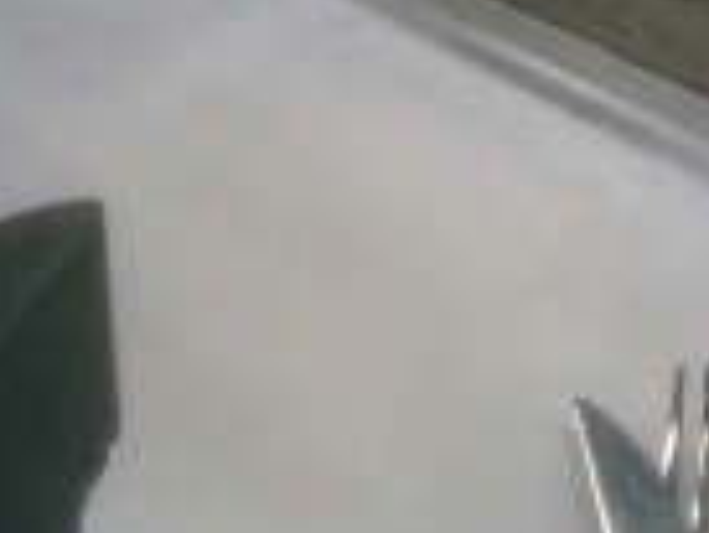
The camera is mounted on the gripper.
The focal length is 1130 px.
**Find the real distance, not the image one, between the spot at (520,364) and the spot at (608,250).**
3.8 centimeters

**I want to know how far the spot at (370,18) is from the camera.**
34.0 centimeters

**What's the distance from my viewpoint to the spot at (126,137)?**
32.0 centimeters

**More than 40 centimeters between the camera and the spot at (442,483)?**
no

